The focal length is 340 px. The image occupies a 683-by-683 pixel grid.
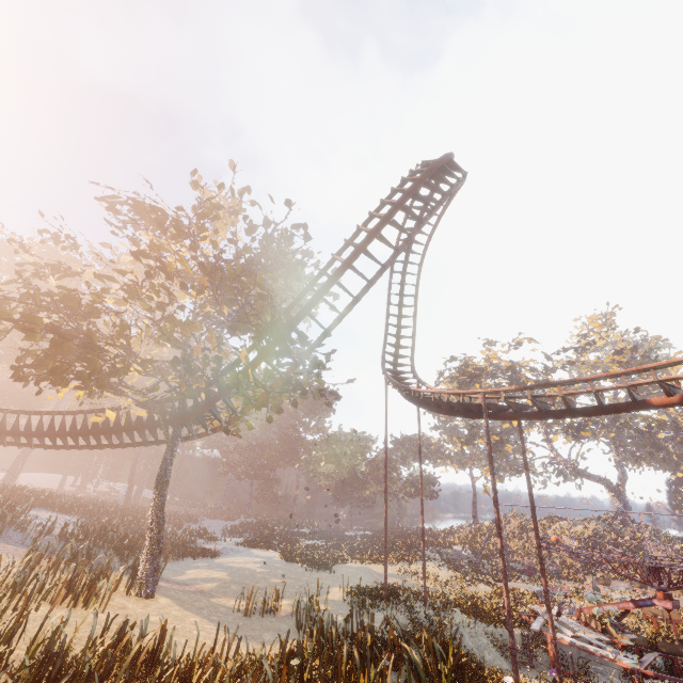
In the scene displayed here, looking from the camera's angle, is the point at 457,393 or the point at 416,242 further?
the point at 416,242

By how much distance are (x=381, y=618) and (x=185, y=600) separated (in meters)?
8.58

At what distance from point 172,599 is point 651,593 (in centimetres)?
2486

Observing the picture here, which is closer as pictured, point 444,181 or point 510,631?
point 510,631

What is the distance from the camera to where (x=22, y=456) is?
47906 millimetres

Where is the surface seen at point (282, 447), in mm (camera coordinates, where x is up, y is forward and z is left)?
(-20522, 66000, 11447)

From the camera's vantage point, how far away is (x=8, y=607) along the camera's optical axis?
9.39 m

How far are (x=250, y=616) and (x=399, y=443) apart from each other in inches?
2459

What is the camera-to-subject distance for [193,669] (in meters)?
8.32

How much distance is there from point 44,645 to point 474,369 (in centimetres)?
4506

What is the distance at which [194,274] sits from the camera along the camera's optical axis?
23328 mm

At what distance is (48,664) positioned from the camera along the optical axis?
19.7 ft

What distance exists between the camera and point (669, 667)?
1292 centimetres

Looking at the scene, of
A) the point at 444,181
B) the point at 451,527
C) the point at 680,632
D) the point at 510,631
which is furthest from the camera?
the point at 451,527

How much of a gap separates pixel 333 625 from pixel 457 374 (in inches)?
1399

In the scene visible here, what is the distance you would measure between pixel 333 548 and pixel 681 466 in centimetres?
6183

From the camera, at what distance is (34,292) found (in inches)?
504

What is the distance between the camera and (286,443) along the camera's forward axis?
66.2 meters

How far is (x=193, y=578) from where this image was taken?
18969 millimetres

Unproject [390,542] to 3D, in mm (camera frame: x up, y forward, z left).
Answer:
(-22053, 37438, -5323)

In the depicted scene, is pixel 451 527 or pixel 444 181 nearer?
pixel 444 181

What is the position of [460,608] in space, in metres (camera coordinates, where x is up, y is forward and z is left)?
(-13.05, 16.67, -5.81)

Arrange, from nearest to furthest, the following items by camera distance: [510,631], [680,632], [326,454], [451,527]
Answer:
[510,631] < [680,632] < [451,527] < [326,454]
